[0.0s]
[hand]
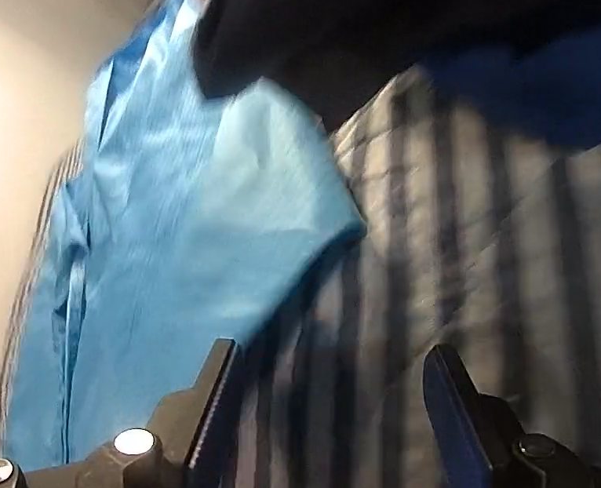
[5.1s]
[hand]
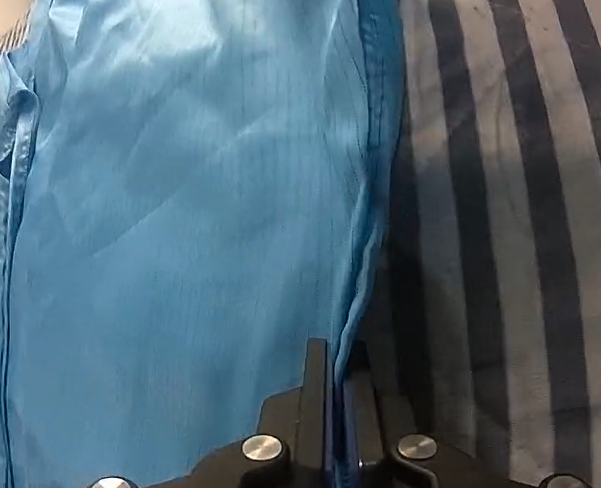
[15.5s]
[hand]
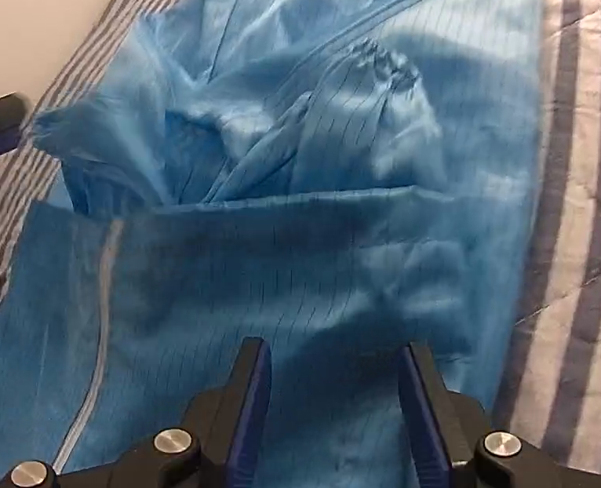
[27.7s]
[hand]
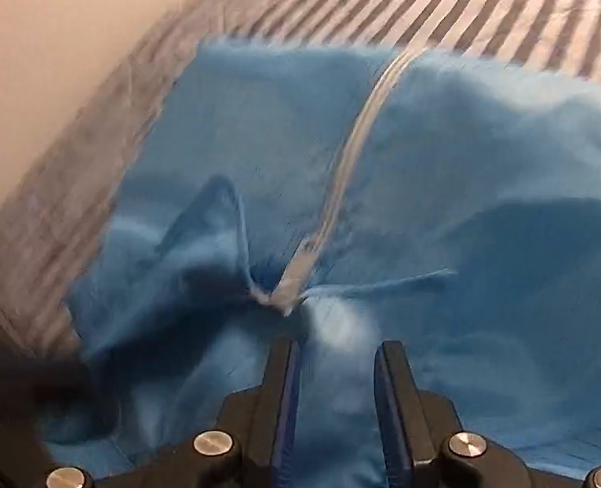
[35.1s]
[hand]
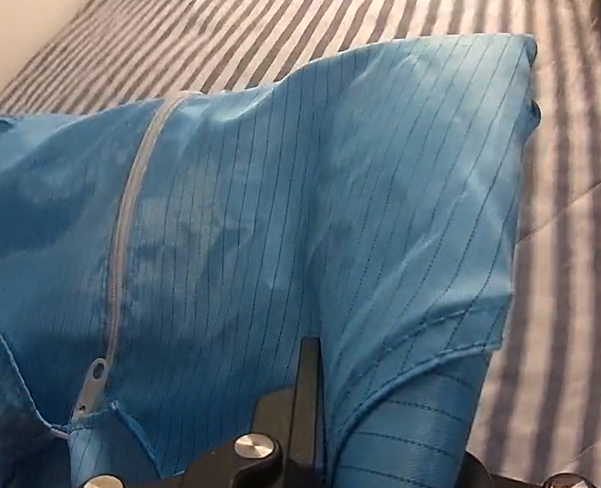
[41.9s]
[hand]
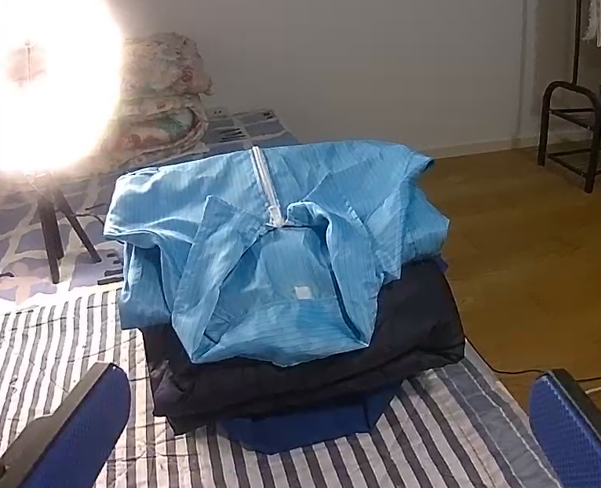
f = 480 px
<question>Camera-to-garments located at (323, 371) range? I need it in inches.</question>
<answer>About 15.4in.</answer>
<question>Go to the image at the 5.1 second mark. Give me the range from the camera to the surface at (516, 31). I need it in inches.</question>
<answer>About 5.8in.</answer>
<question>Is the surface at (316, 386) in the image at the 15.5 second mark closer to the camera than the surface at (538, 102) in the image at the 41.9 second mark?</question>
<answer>Yep.</answer>
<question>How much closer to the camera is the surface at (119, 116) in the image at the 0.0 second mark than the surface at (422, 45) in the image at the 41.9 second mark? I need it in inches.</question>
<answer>52.8in.</answer>
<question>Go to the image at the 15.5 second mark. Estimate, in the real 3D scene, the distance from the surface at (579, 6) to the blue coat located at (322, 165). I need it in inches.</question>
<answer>About 6.3in.</answer>
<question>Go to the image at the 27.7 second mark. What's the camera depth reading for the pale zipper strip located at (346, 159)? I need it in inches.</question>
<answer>About 8.3in.</answer>
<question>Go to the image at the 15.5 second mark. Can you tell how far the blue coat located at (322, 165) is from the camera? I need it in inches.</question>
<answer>About 7.4in.</answer>
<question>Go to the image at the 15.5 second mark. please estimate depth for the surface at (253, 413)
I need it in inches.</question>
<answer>About 3.6in.</answer>
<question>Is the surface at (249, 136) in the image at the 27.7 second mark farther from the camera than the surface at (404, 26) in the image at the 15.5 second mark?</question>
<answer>Yep.</answer>
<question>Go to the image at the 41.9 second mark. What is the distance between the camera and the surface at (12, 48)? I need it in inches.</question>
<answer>About 25.5in.</answer>
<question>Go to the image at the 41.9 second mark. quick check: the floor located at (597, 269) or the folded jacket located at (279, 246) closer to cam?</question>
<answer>The folded jacket.</answer>
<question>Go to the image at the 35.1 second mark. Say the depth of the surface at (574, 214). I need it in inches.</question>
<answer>About 9.6in.</answer>
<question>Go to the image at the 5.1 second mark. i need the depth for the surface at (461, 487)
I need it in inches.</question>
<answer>About 2.7in.</answer>
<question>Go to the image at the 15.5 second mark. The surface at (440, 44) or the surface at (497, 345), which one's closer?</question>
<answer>The surface at (497, 345).</answer>
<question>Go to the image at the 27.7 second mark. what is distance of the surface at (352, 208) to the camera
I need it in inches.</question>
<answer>About 7.8in.</answer>
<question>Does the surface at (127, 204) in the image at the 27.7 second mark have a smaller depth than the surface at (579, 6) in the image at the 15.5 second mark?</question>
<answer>Nope.</answer>
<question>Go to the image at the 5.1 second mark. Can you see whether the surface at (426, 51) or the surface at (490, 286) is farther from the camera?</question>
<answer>The surface at (426, 51).</answer>
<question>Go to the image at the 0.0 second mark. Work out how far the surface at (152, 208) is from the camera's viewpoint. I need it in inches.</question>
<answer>About 13.4in.</answer>
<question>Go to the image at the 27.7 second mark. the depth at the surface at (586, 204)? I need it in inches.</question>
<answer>About 5.5in.</answer>
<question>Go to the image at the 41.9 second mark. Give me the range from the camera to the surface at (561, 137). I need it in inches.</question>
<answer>About 80.7in.</answer>
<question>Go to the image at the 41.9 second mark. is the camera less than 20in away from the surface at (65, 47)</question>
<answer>Nope.</answer>
